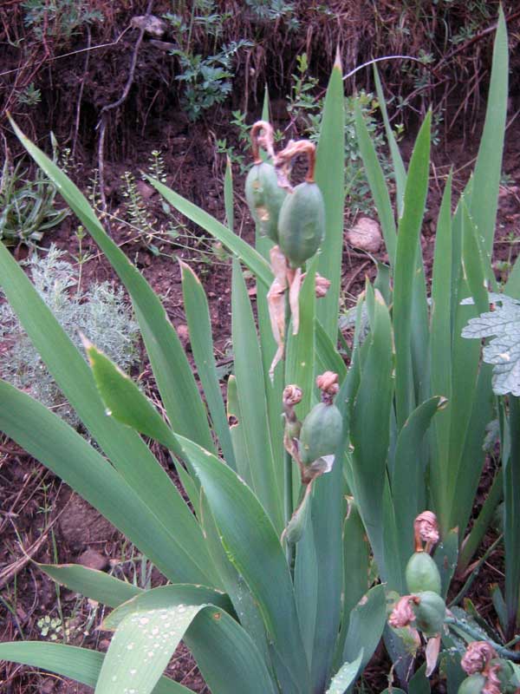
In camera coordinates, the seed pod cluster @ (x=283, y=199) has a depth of 0.632 meters.
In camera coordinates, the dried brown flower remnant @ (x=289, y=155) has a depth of 0.624 meters.
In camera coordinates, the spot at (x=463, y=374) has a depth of 0.970 meters.
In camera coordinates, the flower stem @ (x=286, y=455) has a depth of 0.718 meters.
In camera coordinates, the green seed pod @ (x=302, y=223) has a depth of 0.605 meters.
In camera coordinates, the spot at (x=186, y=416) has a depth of 0.866 meters.
